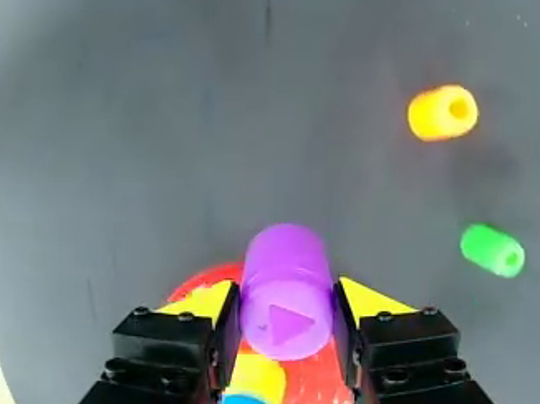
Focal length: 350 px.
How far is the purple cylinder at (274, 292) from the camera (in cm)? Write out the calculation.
True size ≈ 2.7 cm
Edges: (242, 292), (330, 292)
Size in pixels = 330 - 242 = 88 px
Depth = focal length * true size / size in pixels = 350 * 2.7 / 88 = 10.7 cm
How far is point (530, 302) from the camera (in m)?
0.24
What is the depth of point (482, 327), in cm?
24.6
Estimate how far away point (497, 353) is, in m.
0.25
